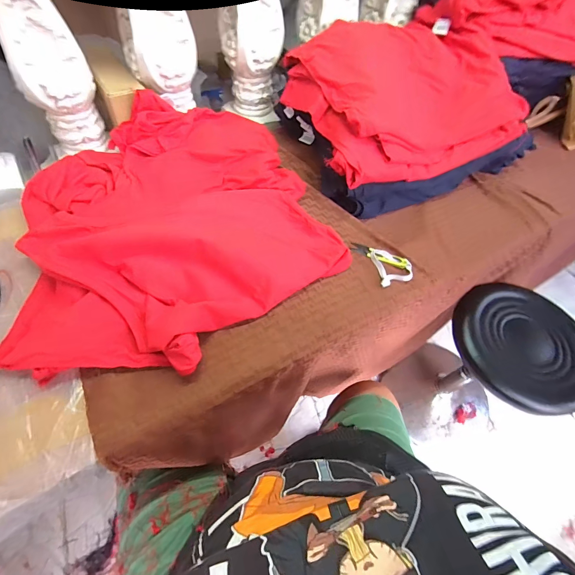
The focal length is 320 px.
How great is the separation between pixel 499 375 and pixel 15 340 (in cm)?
88.9

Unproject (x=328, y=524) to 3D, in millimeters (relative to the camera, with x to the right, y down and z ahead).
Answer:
(30, 172, 232)

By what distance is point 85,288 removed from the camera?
1.439 feet

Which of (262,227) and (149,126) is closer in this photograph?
(262,227)

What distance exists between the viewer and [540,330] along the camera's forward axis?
78.9 centimetres

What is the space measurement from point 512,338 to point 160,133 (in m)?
0.936

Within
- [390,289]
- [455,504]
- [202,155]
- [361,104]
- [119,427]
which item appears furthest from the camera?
[202,155]

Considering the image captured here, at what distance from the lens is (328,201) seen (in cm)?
63.5

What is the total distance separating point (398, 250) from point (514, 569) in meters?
0.472

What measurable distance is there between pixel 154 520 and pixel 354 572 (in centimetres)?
36.6

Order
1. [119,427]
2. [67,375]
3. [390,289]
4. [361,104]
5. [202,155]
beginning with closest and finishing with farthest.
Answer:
[119,427] → [67,375] → [390,289] → [361,104] → [202,155]

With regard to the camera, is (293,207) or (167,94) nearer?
(293,207)

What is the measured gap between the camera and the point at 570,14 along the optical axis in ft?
2.577

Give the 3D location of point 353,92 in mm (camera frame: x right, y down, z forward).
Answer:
(120, -355, 581)

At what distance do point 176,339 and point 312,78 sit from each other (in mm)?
554

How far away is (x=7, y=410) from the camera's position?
0.390 metres

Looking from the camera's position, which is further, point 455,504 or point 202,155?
point 202,155

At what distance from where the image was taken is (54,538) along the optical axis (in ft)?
2.721

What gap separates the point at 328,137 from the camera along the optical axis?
1.960 ft

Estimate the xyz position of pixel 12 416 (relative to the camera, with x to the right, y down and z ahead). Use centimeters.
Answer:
(-33.3, 15.7, 38.7)

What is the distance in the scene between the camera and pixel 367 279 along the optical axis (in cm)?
53.4

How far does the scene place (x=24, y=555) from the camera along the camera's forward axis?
0.819 meters

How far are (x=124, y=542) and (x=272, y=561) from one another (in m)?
0.353
